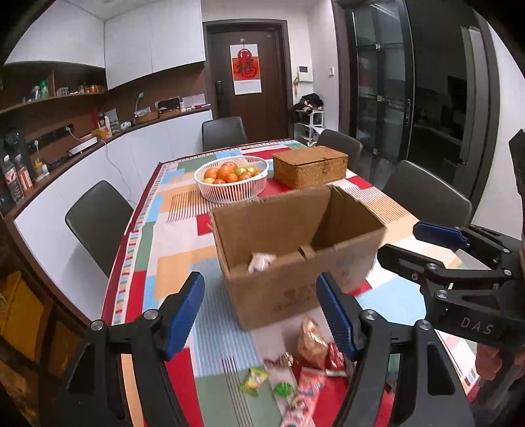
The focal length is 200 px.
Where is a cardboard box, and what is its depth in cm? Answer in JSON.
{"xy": [316, 230], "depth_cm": 40.9}
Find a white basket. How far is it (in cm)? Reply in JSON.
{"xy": [248, 189], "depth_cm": 60.6}
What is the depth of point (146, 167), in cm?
178.4
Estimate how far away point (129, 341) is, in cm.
6.3
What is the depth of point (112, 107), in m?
1.508
